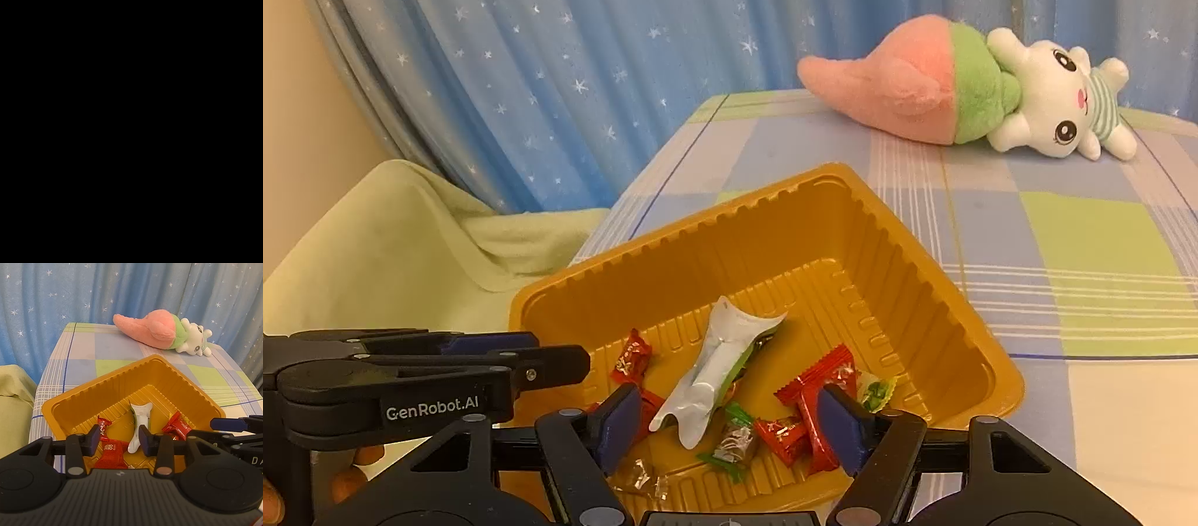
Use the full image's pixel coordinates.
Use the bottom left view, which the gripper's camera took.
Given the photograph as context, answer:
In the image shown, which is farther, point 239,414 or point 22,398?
point 22,398

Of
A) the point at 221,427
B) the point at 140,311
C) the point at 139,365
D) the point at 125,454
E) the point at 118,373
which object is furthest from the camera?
the point at 140,311

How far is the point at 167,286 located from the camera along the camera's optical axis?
483 millimetres

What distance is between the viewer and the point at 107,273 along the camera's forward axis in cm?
44.9

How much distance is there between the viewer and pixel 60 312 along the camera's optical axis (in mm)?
529

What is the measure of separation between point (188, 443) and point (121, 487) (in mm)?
55

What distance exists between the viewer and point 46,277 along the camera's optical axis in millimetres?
391

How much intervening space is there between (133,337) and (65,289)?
0.35m

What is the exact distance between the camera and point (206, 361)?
1.759ft

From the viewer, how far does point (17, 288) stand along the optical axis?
360 mm

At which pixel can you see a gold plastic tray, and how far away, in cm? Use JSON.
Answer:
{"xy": [103, 384], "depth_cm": 25.5}

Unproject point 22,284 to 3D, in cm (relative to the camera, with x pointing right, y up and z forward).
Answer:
(-43.0, 44.8, 36.3)

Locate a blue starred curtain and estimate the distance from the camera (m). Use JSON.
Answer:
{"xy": [43, 303], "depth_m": 0.476}

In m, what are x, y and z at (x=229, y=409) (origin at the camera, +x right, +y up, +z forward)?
(0.296, -0.045, 0.383)

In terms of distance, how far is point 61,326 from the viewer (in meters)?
0.58

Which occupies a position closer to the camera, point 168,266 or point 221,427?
point 221,427

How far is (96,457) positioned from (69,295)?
601 millimetres

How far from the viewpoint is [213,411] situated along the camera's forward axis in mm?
280

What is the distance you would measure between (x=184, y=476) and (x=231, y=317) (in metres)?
1.04
